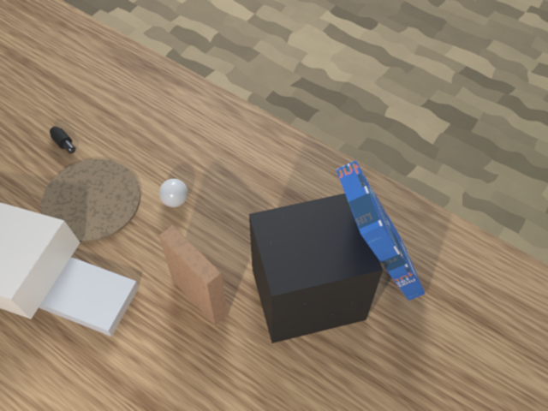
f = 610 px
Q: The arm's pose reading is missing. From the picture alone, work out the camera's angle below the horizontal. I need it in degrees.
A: 57
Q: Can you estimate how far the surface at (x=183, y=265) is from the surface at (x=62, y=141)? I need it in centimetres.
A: 23.8
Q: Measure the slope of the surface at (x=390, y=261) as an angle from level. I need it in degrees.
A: 90
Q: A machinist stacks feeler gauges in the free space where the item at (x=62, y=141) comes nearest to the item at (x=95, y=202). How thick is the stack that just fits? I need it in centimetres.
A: 1.3
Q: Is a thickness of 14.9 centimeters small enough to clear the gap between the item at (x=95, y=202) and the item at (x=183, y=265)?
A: No.
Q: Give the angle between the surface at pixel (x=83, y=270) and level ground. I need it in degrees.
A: 0
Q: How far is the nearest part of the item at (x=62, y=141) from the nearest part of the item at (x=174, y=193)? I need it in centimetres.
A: 10.9
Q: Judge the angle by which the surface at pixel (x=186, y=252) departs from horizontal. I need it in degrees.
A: 0
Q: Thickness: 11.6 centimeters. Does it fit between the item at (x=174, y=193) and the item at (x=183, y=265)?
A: No.
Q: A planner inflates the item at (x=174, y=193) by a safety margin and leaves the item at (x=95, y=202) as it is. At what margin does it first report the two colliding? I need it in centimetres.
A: 2.3
